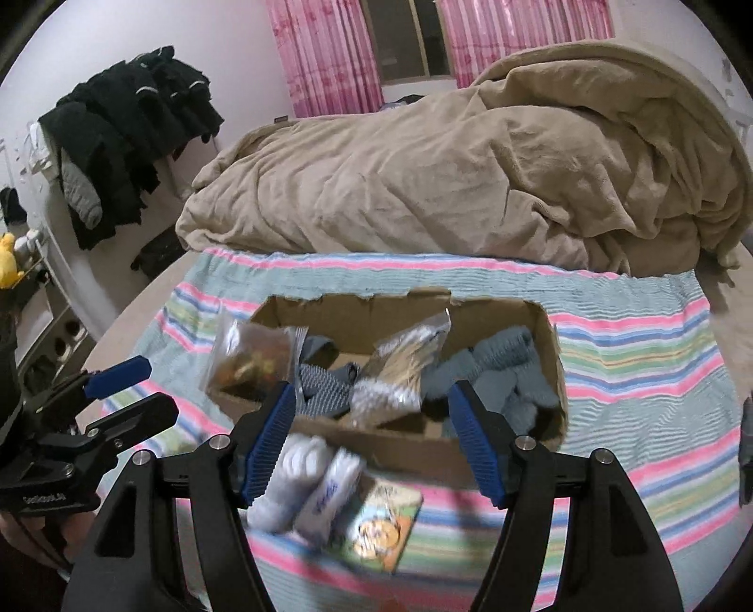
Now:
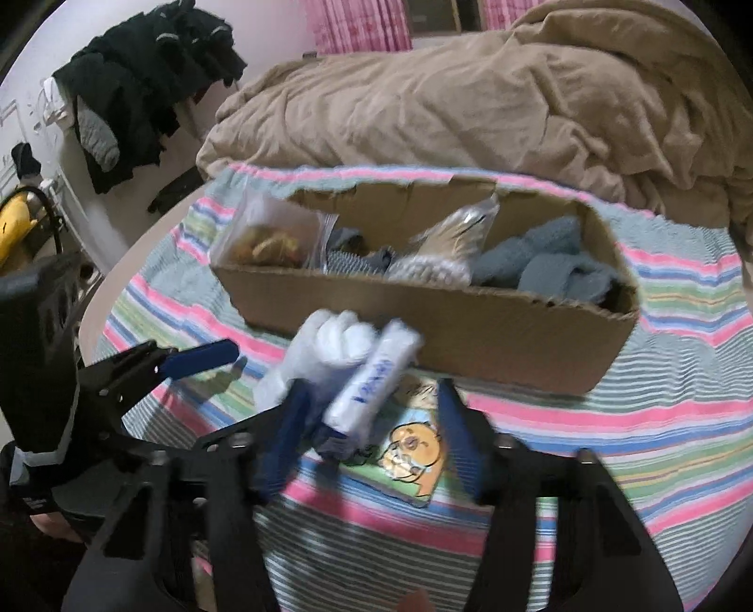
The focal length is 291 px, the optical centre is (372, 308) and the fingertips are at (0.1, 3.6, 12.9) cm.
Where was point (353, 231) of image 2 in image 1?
[323, 339]
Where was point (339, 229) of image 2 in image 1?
[310, 338]
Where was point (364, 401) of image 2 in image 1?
[321, 512]
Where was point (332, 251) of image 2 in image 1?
[305, 365]
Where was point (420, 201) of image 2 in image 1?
[381, 312]
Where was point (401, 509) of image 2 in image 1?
[372, 578]
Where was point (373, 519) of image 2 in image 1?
[351, 585]
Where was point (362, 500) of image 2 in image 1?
[339, 572]
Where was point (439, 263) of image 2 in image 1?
[392, 394]
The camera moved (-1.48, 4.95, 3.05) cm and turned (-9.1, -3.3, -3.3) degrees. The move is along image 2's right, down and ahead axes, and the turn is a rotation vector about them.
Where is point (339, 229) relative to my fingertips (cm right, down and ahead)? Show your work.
In image 1: (310, 338)
Lens distortion: small
With the camera's turn undone = (310, 338) rotated by (9.1, 3.3, 3.3) degrees = (327, 289)
Parallax in y = 289 - 229 = 60 px
Pixels from centre = 289 - 308 = -19 px
Depth = (focal length * move down - pixels from centre * move ahead) / parallax = (291 * 4.95 - (-19) * 3.05) / 60 = (1440.45 - (-57.95)) / 60 = 1498.4 / 60 = 25.0 cm
Right of the camera ≈ -3.0 cm
Down from the camera ≈ -7.0 cm
Offset = (right, down, depth) - fingertips = (-3.0, -7.0, 25.0) - (0.1, 3.6, 12.9) = (-3.1, -10.6, 12.1) cm
Is that point where the fingertips would close? no
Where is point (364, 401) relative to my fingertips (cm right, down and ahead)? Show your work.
In image 1: (321, 512)
Lens distortion: too large to triangulate
Depth ≈ 10.8 cm
Right of the camera = (x - centre x) * depth / focal length = (364 - 372) * 10.8 / 291 = -0.3 cm
Down from the camera = (y - centre y) * depth / focal length = (401 - 308) * 10.8 / 291 = 3.5 cm
Offset = (right, down, depth) - fingertips = (-0.3, 3.5, 10.8) - (0.1, 3.6, 12.9) = (-0.4, -0.1, -2.1) cm
Is that point where the fingertips would close? yes
